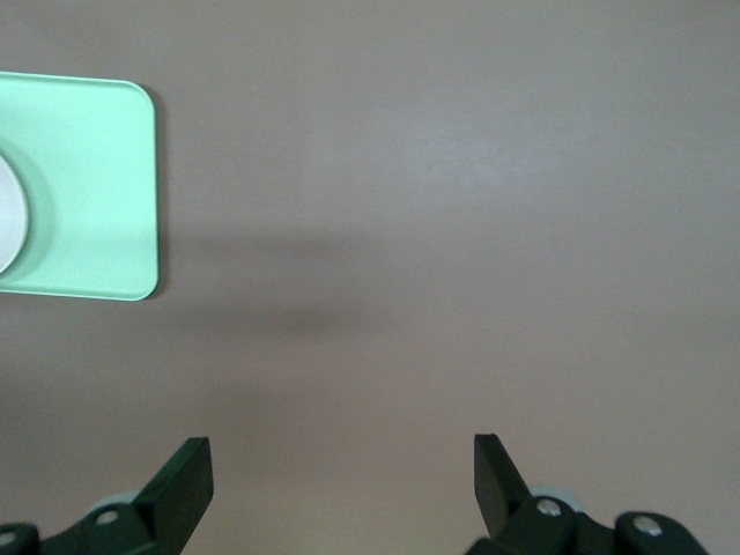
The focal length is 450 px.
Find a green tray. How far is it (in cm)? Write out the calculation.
Position in the image: (78, 149)
Edges: (79, 78), (79, 296)
Size in pixels = 296 - 78 = 218 px
Real size ≈ 26.8 cm
Distance from the camera = focal length · real size / size in pixels = 450 · 26.8 / 218 = 55.3 cm
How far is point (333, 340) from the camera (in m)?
0.583
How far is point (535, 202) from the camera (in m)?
0.543
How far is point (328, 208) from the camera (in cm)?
55.1
